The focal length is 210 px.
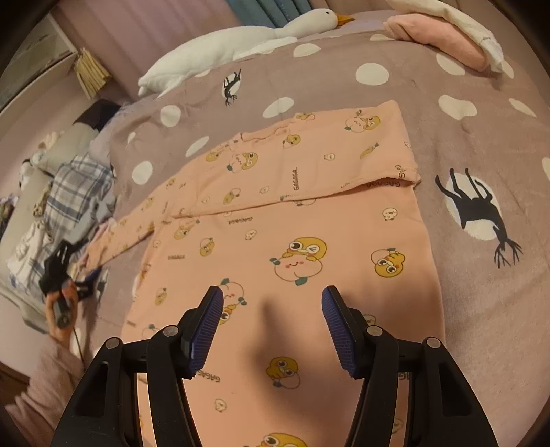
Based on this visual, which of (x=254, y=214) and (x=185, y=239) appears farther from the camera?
(x=185, y=239)

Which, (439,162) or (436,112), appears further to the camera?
(436,112)

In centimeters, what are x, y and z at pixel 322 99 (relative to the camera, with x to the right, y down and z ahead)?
(8.5, -24.2, 31.4)

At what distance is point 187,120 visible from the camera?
0.48 metres

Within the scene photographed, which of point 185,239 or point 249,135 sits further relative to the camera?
point 249,135

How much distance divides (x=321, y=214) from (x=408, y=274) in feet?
0.31

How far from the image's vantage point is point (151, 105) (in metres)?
0.48

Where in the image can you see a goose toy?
(240,44)

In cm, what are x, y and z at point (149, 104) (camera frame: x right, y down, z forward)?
(-39.1, -41.1, 48.3)

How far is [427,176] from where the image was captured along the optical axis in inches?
6.35

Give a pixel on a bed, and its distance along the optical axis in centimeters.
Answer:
[344,86], 30.8 centimeters

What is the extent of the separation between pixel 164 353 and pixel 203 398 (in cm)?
12.9

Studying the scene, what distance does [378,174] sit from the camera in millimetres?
172

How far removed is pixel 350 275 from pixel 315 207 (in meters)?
0.08

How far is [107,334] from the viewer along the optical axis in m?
0.25

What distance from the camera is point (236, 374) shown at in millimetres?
144

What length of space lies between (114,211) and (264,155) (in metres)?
0.52

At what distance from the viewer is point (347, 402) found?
0.10 m

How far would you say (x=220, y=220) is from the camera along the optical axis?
253 mm
